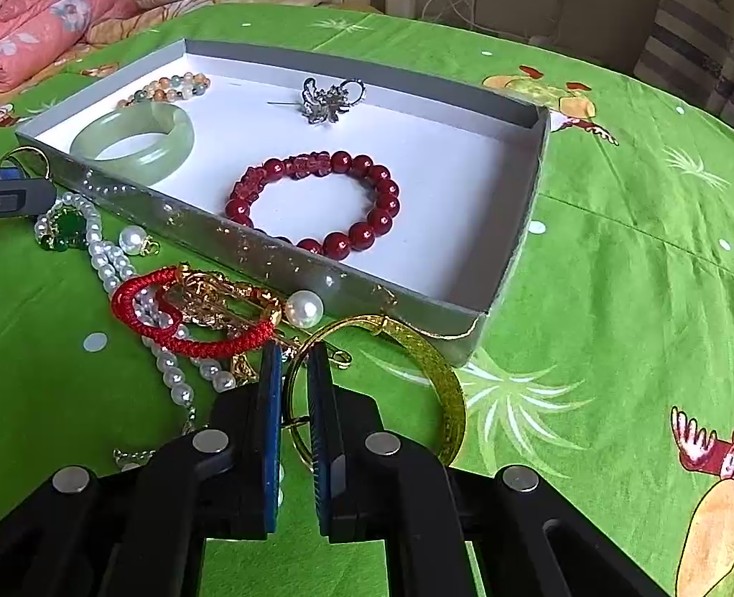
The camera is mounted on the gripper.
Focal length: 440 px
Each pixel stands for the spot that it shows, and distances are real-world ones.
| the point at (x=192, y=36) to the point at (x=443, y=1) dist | 0.807m |
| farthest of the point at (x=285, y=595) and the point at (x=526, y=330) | the point at (x=526, y=330) |
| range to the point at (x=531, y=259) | 0.197m |
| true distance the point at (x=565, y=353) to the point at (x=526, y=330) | 0.019m |
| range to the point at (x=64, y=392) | 0.136m |
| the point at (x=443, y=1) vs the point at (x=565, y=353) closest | the point at (x=565, y=353) |
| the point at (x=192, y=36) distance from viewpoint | 0.398m |
